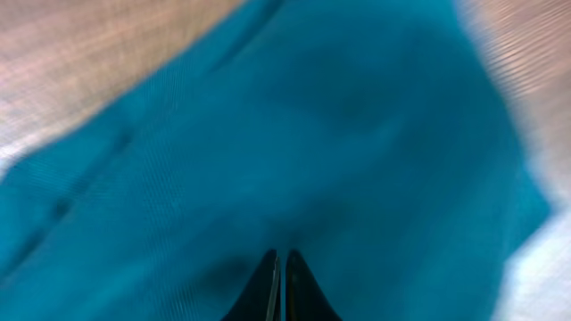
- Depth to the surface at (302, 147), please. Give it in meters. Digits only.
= 0.156
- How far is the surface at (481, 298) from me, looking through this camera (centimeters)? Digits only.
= 19.2
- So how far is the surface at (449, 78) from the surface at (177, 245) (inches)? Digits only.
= 7.4
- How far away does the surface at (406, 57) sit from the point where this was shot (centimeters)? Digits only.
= 17.3
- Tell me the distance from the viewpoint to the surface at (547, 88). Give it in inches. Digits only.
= 8.2
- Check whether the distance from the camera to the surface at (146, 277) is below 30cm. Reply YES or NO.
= YES.
